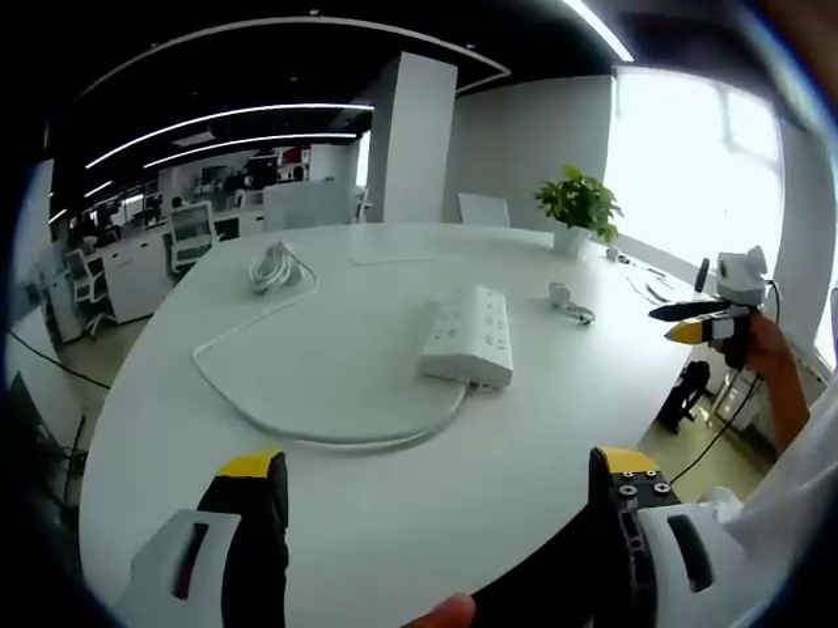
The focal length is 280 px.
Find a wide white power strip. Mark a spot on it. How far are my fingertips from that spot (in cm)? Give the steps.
Where the fingertips would meet: at (425, 430), depth: about 12.4 cm
Wide white power strip: at (466, 347), depth: about 26.7 cm
Ahead = object depth - fingertip depth = 26.7 - 12.4 = 14.3 cm
Right of the fingertips: about 3.8 cm
Down from the fingertips: about -2.8 cm
Total distance = sqrt(ahead^2 + right^2 + down^2) = sqrt(14.3^2 + 3.8^2 + (-2.8)^2) = 15.1 cm
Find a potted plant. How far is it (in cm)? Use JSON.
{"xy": [580, 203], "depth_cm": 83.8}
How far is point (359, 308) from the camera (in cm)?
39.4
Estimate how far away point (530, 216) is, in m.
2.677
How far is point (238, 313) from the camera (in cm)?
34.3
